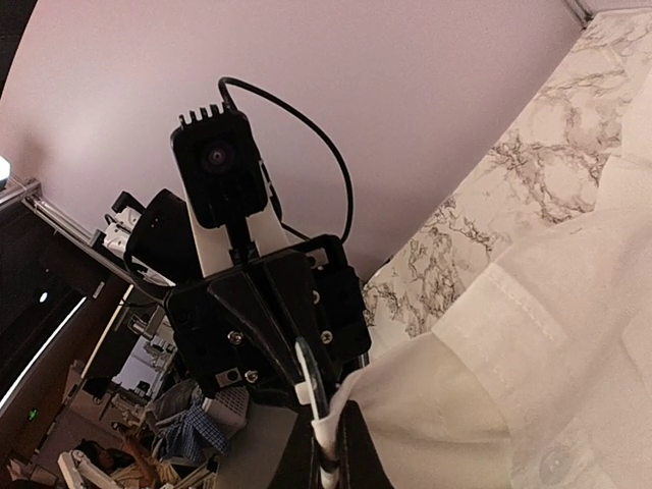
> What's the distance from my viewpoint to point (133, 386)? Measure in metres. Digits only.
3.119
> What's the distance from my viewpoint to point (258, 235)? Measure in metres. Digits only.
0.183
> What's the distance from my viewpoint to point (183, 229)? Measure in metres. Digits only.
0.229
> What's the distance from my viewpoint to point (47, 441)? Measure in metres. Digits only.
2.090
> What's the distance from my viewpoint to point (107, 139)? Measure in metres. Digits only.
0.591
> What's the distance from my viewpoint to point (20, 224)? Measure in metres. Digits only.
2.829
